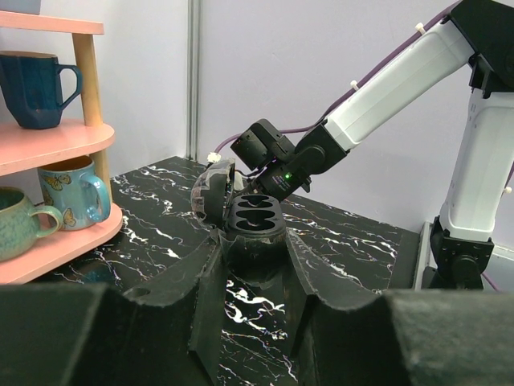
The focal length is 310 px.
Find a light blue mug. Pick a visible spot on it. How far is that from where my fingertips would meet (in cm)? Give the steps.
Where the fingertips would meet: at (254, 236), depth: about 14.9 cm
Light blue mug: at (72, 188), depth: about 50.9 cm
Ahead = object depth - fingertip depth = 50.9 - 14.9 = 36.0 cm
Right of the fingertips: about -30.2 cm
Down from the fingertips: about -3.1 cm
Straight-line distance = sqrt(ahead^2 + right^2 + down^2) = sqrt(36.0^2 + (-30.2)^2 + (-3.1)^2) = 47.1 cm
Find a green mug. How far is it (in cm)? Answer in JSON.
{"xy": [20, 227], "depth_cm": 45.0}
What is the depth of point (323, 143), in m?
0.424
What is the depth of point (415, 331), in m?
0.031
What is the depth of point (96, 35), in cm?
67.0
